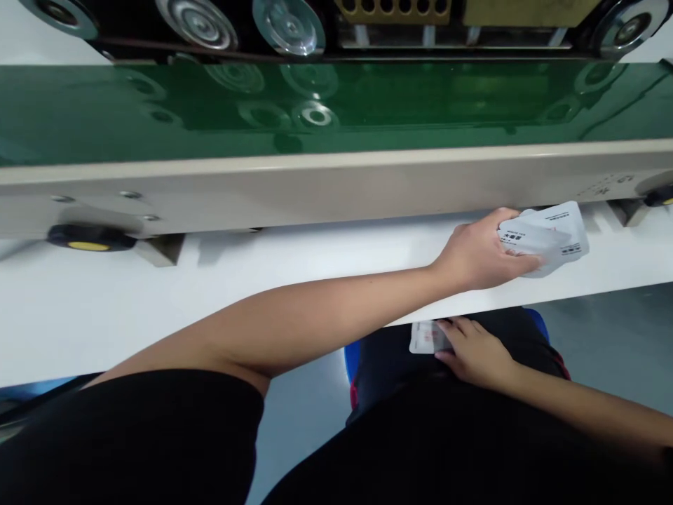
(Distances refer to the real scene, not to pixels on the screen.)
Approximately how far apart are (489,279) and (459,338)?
18.2cm

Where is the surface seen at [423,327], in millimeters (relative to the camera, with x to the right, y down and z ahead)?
(133, 159, 334)

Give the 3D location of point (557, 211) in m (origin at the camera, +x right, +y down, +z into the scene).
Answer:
(0.171, -0.045, 0.131)

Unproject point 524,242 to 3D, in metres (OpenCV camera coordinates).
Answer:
(0.164, -0.012, 0.158)

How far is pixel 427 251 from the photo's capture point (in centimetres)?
25.7

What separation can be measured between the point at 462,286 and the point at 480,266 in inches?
1.23

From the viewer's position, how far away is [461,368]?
26.8cm

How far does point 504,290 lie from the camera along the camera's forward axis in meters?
0.208

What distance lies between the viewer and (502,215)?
0.166 meters

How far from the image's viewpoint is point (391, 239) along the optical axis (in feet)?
0.905

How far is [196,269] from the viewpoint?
1.093 ft

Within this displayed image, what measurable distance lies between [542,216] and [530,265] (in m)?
0.059

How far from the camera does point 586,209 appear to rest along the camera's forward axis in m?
0.209

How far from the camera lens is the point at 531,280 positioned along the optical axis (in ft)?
0.664

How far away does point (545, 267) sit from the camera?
7.03 inches
